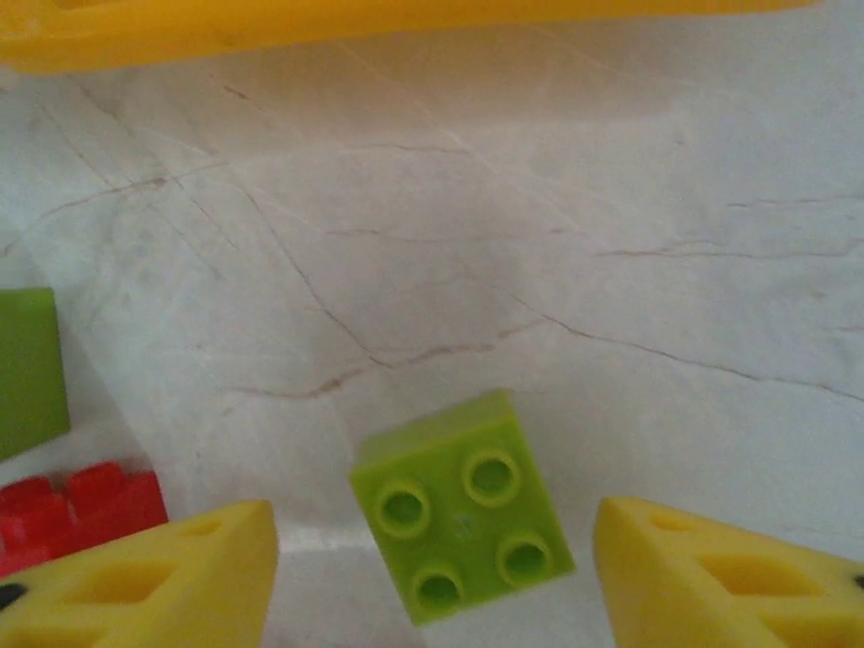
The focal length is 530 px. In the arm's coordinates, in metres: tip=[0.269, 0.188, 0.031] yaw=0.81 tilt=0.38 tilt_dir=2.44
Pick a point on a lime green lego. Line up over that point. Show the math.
Lime green lego: pixel (462, 521)
Going straight down, the gripper lands at: (434, 525)
Offset right in the picture ≈ 0.004 m
Offset up in the picture ≈ 0.003 m
Picture right, in the arm's axes = (cos(yaw), sin(yaw)) = (cos(0.81), sin(0.81)) = (0.689, 0.724)
Picture up, in the arm's axes = (-sin(yaw), cos(yaw)) = (-0.724, 0.689)
Move = offset right × picture right + offset up × picture up = 0.004 × (0.689, 0.724) + 0.003 × (-0.724, 0.689) = (0.001, 0.005) m
Target = tip + move = (0.269, 0.188) + (0.001, 0.005) = (0.270, 0.193) m
Length of the move = √(0.001² + 0.005²) = 0.005 m
Lined up before the move (within 0.02 m)? 0.005 < 0.02, so yes
